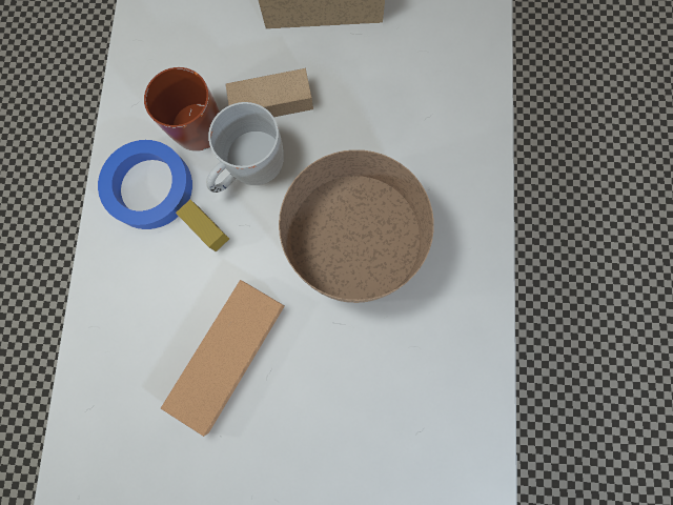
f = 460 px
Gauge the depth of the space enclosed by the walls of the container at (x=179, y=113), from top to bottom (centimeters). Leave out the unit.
7.6

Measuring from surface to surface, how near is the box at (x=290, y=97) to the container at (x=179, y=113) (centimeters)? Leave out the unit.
1.4

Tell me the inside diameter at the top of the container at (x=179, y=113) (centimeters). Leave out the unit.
7.1

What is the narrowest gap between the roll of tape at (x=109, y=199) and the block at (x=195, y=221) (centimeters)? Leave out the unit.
0.8

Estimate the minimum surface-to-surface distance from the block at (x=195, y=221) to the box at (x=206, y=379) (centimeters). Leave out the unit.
5.3

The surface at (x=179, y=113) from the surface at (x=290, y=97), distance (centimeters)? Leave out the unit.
15.6

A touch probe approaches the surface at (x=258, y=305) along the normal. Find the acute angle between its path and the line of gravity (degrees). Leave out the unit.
0

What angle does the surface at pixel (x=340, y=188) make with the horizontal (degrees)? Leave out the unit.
0

